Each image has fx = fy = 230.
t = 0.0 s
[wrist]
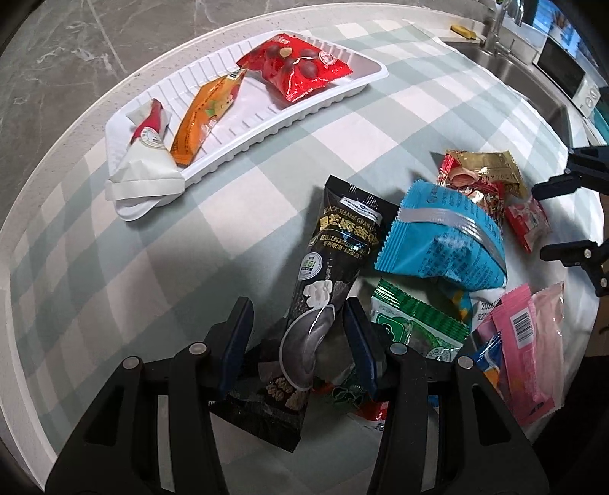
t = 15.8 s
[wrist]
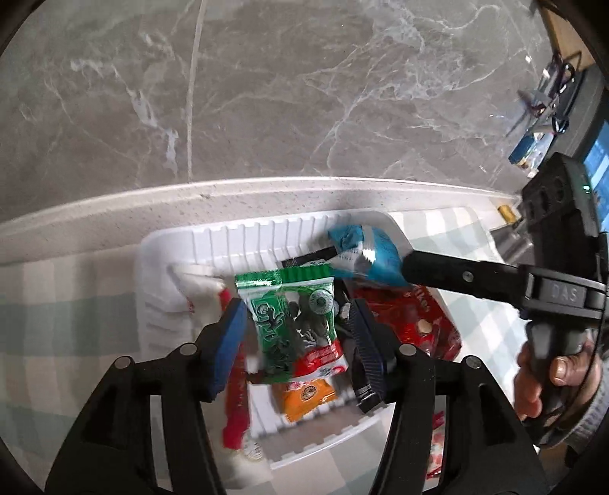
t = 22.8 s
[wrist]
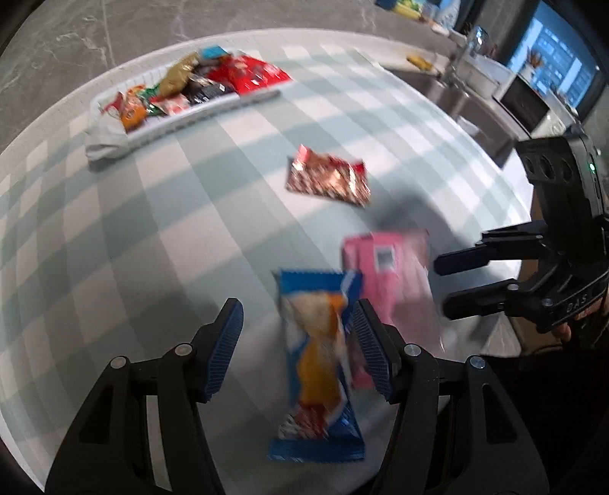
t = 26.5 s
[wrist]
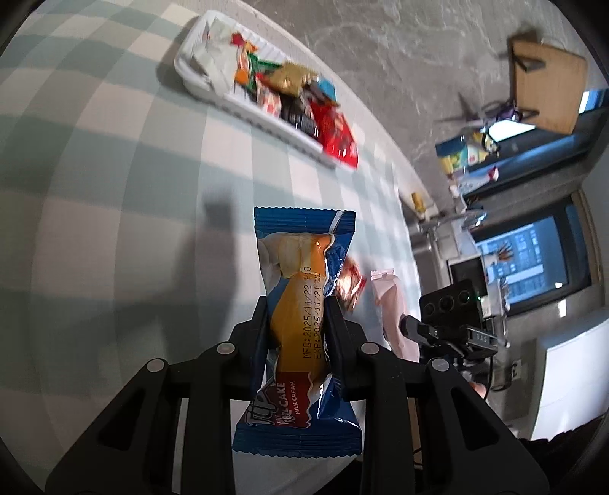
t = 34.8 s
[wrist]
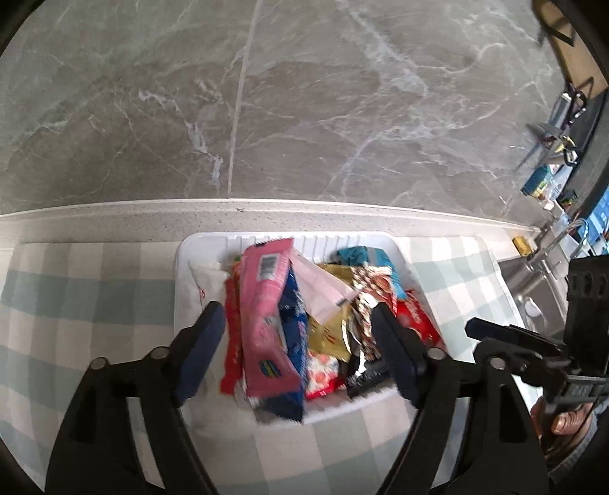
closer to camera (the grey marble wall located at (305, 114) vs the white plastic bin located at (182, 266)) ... The grey marble wall
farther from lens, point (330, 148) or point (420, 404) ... Point (330, 148)
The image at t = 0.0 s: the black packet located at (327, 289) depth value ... 10.6cm
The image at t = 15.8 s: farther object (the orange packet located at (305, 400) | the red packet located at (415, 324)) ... The red packet
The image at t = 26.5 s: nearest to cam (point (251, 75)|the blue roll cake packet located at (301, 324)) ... The blue roll cake packet located at (301, 324)
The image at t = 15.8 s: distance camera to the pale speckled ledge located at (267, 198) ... 21.2cm
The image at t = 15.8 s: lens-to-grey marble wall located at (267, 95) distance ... 14.4cm
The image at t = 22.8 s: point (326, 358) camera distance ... 13.4cm
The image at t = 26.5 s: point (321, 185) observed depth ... 30.3cm
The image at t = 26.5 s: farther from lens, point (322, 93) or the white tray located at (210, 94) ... Point (322, 93)
